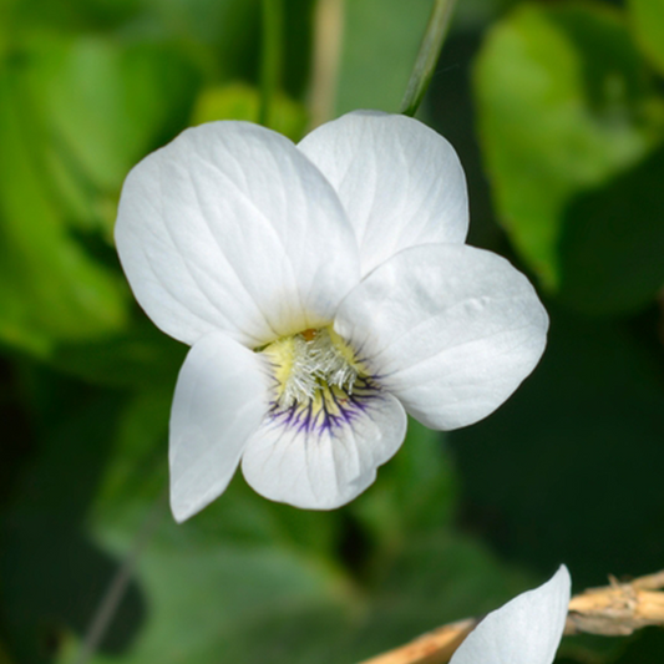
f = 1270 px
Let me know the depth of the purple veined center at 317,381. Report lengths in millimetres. approximately 70 millimetres
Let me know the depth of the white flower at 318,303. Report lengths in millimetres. approximately 65 millimetres
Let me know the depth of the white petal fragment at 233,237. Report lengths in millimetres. approximately 63 millimetres
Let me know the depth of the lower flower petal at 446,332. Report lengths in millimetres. approximately 63 millimetres
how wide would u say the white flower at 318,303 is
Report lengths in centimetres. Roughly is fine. approximately 2 centimetres
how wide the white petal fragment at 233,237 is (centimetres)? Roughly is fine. approximately 1 centimetre
